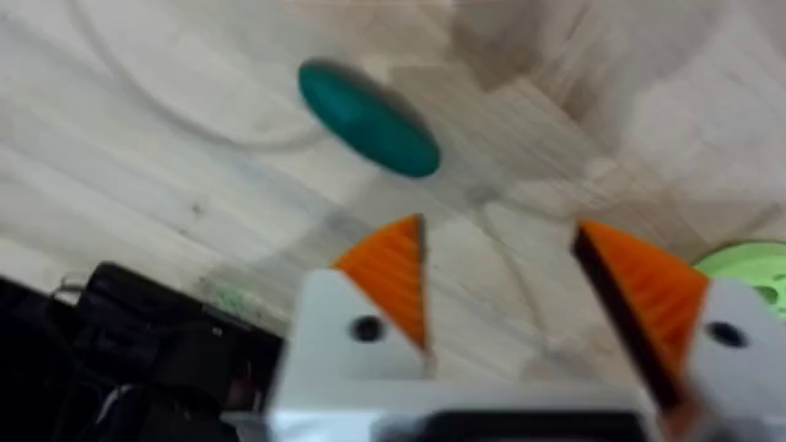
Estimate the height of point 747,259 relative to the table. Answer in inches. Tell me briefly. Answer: It's 0.6 inches up.
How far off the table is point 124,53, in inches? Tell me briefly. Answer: It's 0.0 inches up.
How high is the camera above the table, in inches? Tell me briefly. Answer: The camera is at 9.5 inches.
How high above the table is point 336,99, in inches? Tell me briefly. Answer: Its height is 1.2 inches.
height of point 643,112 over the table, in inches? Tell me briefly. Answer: Its height is 0.0 inches.
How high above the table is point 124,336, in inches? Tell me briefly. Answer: Its height is 0.7 inches.
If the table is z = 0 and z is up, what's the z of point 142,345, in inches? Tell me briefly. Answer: Its height is 0.8 inches.
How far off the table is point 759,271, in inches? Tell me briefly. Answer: Its height is 0.8 inches.
